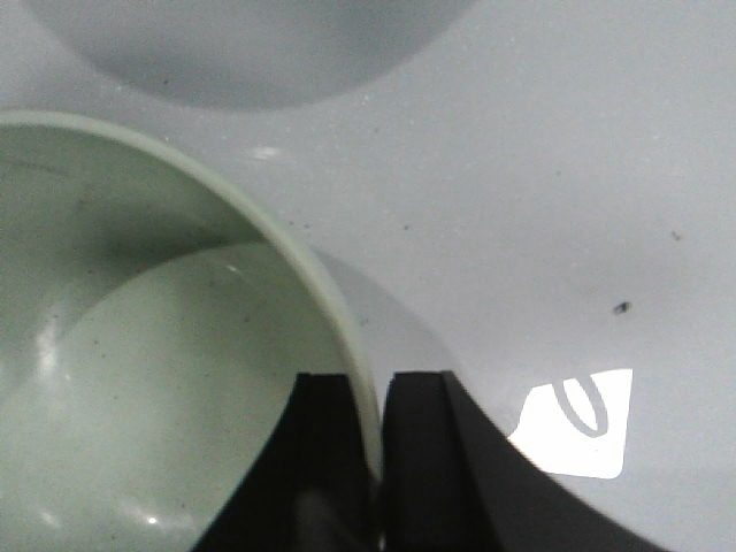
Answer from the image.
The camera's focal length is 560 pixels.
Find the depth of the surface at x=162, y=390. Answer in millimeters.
Looks like 167 mm.
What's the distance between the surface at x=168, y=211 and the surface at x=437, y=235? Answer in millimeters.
It's about 73 mm.
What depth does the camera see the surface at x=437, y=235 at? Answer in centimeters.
It's about 15.3 cm away.
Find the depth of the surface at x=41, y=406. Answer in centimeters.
It's 16.2 cm away.
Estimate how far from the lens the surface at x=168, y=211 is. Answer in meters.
I'd estimate 0.154 m.
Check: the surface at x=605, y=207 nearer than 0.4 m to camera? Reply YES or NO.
YES
